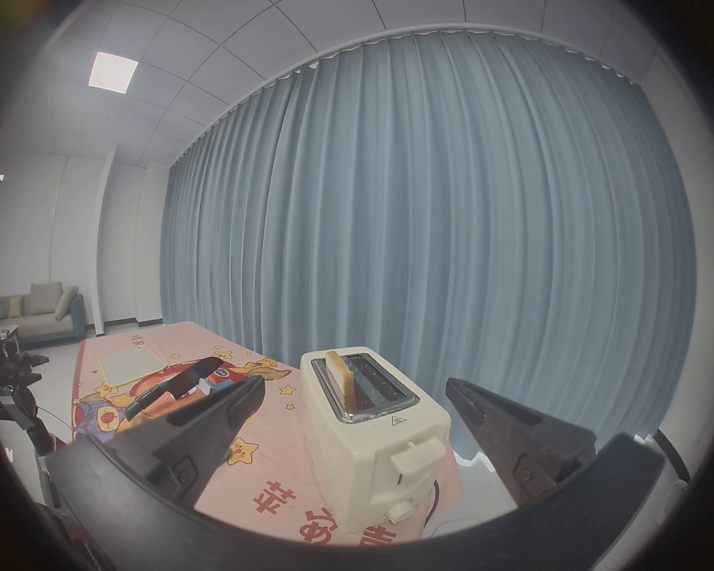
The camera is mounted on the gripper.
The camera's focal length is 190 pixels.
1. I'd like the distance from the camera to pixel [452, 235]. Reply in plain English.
The photo places pixel [452, 235] at a depth of 31.4 inches.
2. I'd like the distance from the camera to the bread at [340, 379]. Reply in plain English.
The photo places the bread at [340, 379] at a depth of 8.1 inches.
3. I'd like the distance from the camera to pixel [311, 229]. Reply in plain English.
The photo places pixel [311, 229] at a depth of 44.7 inches.
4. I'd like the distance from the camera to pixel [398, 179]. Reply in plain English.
The photo places pixel [398, 179] at a depth of 33.9 inches.
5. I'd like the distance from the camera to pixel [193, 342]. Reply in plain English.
The photo places pixel [193, 342] at a depth of 23.4 inches.
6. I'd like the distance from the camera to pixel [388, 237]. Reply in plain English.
The photo places pixel [388, 237] at a depth of 34.8 inches.
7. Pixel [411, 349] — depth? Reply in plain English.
Pixel [411, 349] is at a depth of 34.6 inches.
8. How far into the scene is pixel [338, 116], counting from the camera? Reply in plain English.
Relative to the camera, pixel [338, 116] sits at a depth of 38.3 inches.
